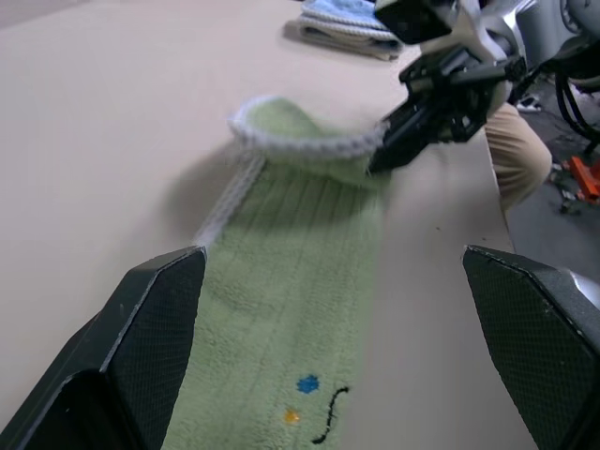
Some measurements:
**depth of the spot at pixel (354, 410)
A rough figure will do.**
The depth of the spot at pixel (354, 410) is 0.17 meters.

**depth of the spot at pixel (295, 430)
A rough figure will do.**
The depth of the spot at pixel (295, 430) is 0.16 meters.

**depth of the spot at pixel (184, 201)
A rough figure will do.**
The depth of the spot at pixel (184, 201) is 0.26 meters.

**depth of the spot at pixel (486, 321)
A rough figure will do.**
The depth of the spot at pixel (486, 321) is 0.09 meters.

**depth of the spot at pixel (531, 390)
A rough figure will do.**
The depth of the spot at pixel (531, 390) is 0.07 meters.

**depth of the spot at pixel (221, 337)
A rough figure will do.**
The depth of the spot at pixel (221, 337) is 0.19 meters.

